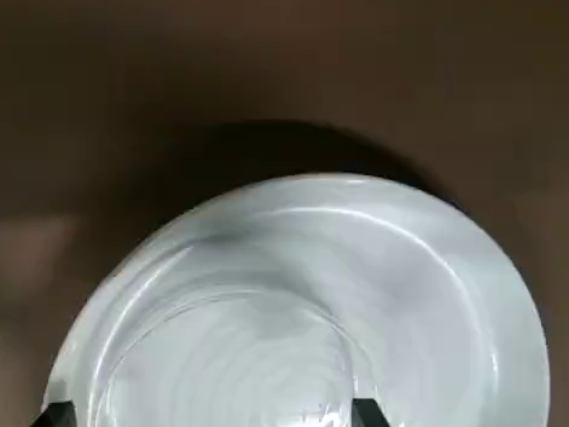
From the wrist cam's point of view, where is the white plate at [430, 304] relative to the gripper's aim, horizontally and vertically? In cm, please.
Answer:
Adjust 8.0 centimeters right and 2.7 centimeters up.
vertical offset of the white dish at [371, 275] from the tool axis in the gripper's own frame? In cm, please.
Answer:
Estimate: 4.0 centimeters up.
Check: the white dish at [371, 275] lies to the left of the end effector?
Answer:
nope
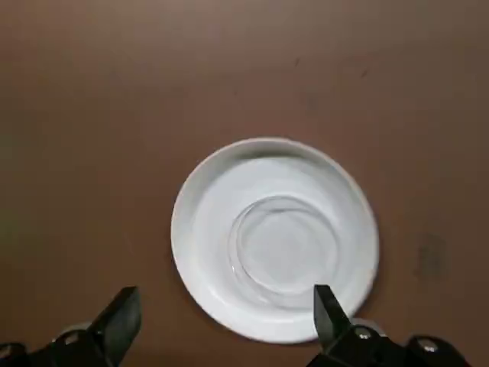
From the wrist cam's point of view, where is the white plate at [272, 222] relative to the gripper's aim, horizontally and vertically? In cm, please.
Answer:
Adjust 3.3 centimeters right and 0.5 centimeters up.
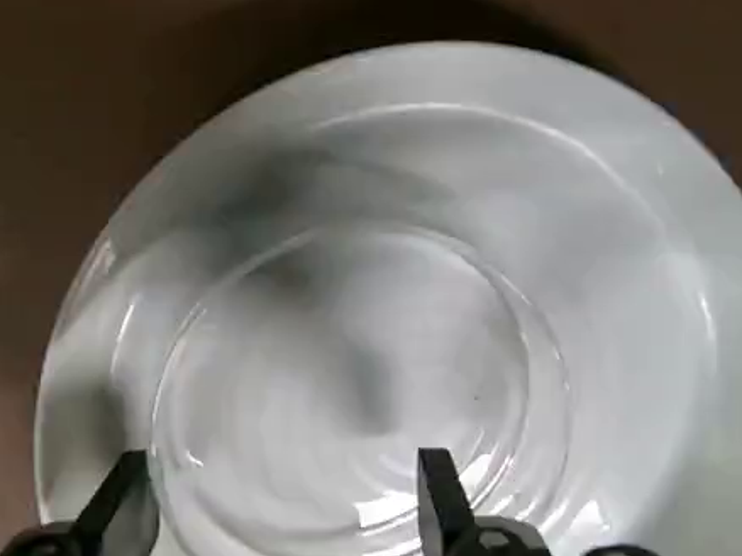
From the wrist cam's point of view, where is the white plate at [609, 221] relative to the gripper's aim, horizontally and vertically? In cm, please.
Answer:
Adjust 8.1 centimeters right and 5.8 centimeters up.
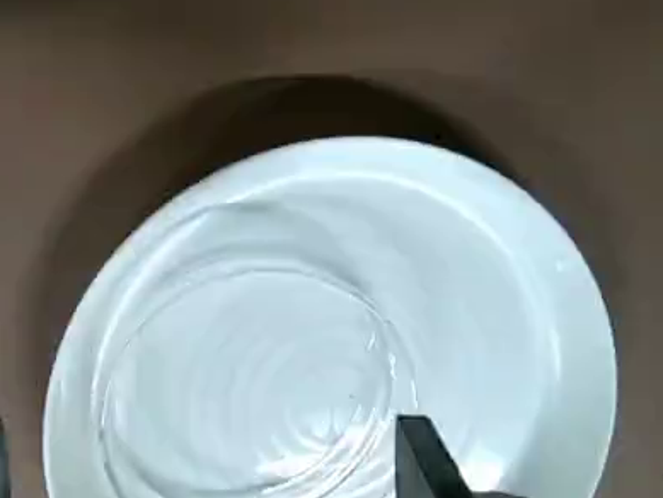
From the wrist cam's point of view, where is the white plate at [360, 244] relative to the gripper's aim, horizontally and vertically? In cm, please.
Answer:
Adjust 4.6 centimeters right and 3.1 centimeters up.
